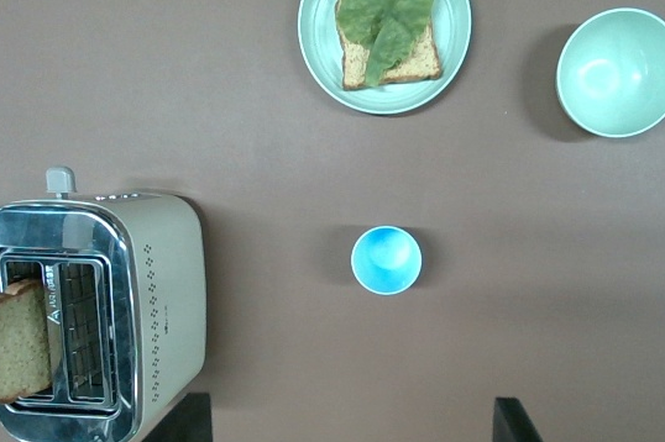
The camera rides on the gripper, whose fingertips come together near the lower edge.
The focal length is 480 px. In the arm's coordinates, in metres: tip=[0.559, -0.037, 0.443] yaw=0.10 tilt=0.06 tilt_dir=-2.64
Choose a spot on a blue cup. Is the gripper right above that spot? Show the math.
Blue cup: pixel (386, 254)
Going straight down, the gripper lands at: (394, 253)
Gap right in the picture ~ -0.010 m
Gap up in the picture ~ -0.002 m
Picture right, in the arm's axes = (cos(yaw), sin(yaw)) = (cos(0.10), sin(0.10)) = (0.995, 0.100)
Picture up, in the arm's axes = (-sin(yaw), cos(yaw)) = (-0.100, 0.995)
Move = gap right * picture right + gap up * picture up = -0.010 * (0.995, 0.100) + (-0.002) * (-0.100, 0.995) = (-0.010, -0.003) m
Goal = tip + move = (0.559, -0.037) + (-0.010, -0.003) = (0.549, -0.040) m
Distance to move = sqrt((-0.010)**2 + (-0.003)**2) = 0.010 m
Lined up (within 0.02 m)? 0.010 < 0.02, so yes
